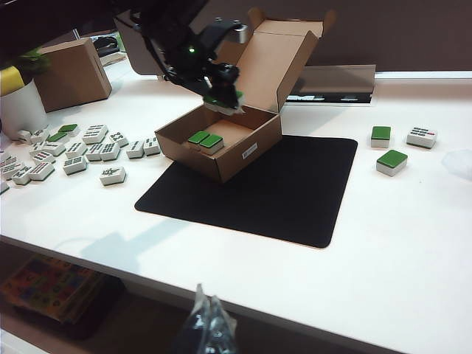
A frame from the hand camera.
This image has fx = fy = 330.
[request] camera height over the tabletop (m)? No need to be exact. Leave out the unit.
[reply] 0.39
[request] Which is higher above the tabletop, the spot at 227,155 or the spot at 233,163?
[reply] spot at 227,155
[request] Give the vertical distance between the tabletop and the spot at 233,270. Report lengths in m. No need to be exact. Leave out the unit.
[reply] 0.00
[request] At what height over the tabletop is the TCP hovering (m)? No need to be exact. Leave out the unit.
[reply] 0.31
